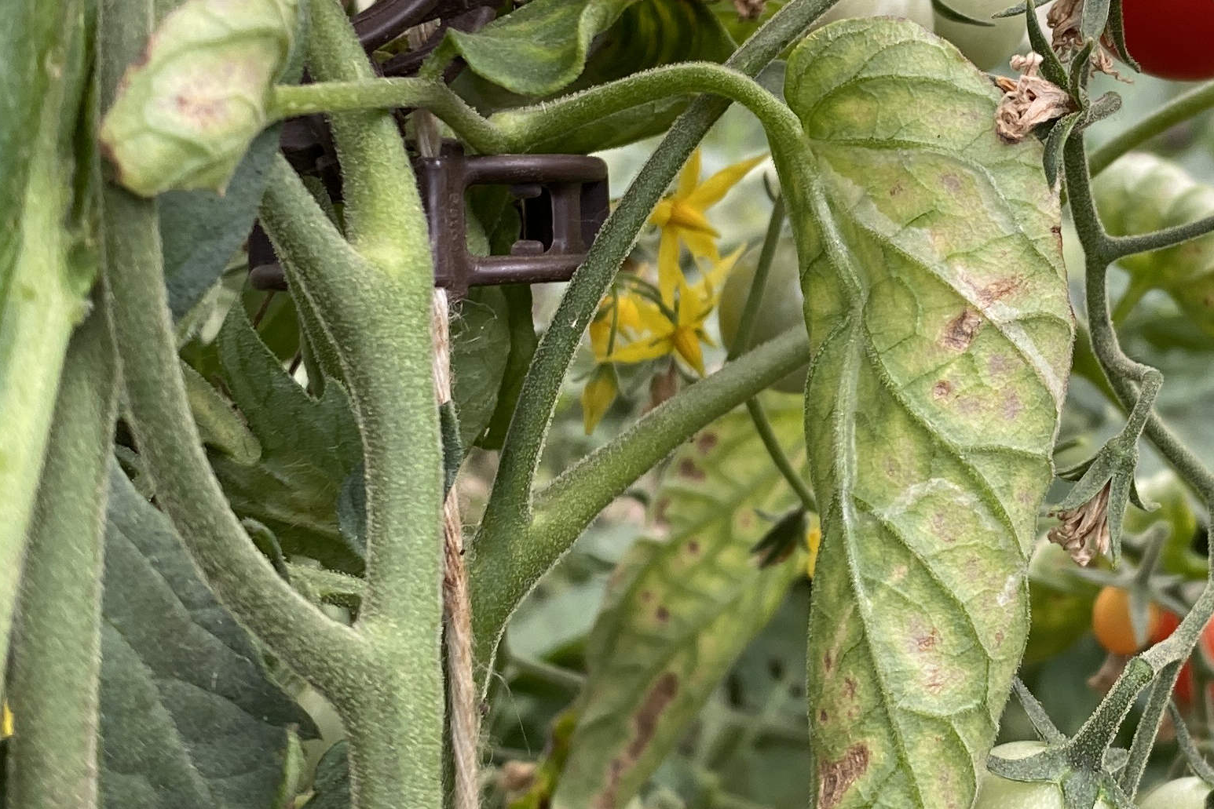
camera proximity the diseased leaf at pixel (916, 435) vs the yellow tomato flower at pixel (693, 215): The diseased leaf
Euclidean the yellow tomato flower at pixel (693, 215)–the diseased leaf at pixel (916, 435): 4.6 inches
